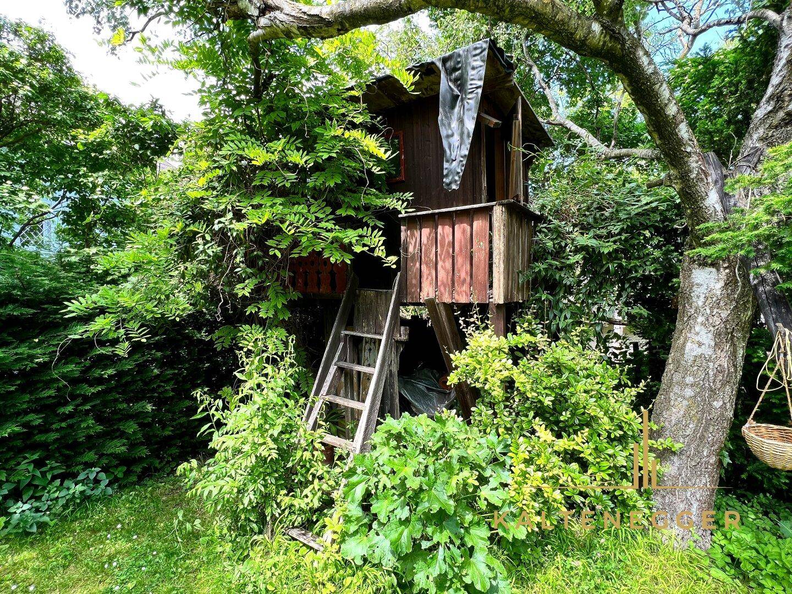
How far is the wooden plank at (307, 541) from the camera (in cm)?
257.0
